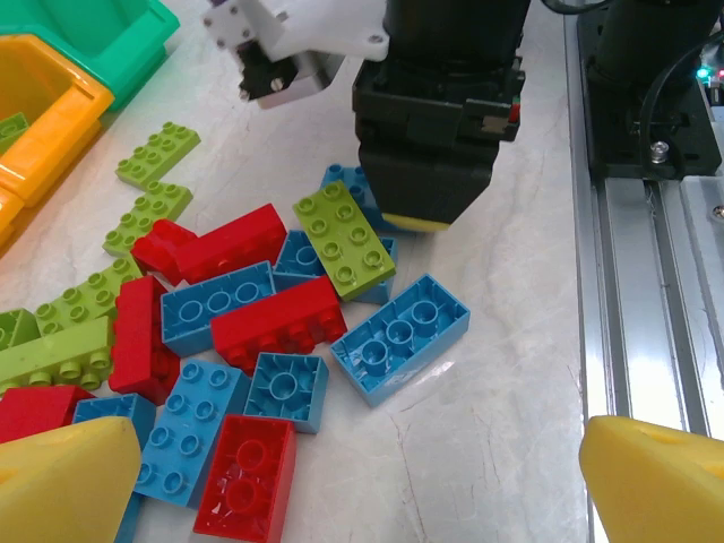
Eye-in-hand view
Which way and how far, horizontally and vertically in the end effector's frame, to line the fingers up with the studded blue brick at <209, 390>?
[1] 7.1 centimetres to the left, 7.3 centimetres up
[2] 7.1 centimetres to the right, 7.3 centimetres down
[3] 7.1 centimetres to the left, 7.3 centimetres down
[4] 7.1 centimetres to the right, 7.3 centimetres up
3
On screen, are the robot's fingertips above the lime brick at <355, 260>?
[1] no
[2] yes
1
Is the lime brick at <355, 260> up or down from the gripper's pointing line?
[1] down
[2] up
1
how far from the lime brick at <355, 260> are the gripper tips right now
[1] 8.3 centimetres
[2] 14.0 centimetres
2
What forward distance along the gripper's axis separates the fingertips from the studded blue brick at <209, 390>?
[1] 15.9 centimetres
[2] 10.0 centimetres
2
